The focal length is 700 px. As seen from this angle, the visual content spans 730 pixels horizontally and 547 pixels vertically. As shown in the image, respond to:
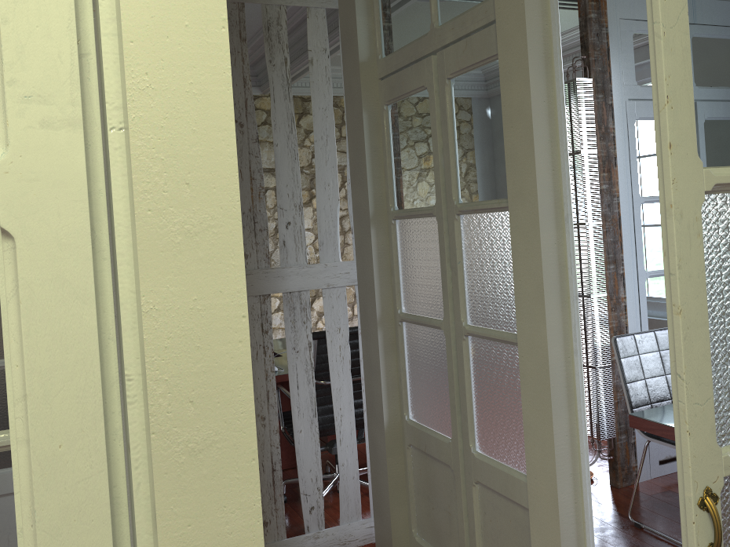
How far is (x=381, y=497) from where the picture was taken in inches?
121

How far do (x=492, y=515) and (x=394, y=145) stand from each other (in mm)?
1461

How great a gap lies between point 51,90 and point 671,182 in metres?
0.84

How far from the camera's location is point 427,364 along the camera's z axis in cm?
280

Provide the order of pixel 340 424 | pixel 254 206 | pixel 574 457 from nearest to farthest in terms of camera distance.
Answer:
pixel 574 457
pixel 254 206
pixel 340 424

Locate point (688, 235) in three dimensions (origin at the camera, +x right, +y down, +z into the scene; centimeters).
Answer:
(48, -6, 104)

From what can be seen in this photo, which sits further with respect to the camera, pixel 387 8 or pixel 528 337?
pixel 387 8

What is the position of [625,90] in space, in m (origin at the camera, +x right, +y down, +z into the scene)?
(1.48, -1.04, 3.93)

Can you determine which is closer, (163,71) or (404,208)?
(163,71)

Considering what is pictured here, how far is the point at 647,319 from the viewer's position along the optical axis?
4.07 metres

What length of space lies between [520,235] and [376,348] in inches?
45.0

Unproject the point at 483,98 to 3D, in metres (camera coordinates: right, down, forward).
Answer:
(0.39, -0.58, 2.27)

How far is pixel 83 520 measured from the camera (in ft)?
2.18

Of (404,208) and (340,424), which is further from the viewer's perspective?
(340,424)

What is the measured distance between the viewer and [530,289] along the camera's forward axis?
200 centimetres

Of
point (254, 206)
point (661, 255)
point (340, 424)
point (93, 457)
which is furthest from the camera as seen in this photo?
point (661, 255)

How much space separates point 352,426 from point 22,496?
2813 millimetres

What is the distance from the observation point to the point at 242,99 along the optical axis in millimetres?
3116

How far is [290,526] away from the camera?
3763mm

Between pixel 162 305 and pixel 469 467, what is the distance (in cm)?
209

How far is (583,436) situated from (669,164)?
1181 mm

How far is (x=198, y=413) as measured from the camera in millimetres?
665

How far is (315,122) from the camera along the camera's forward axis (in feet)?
10.7
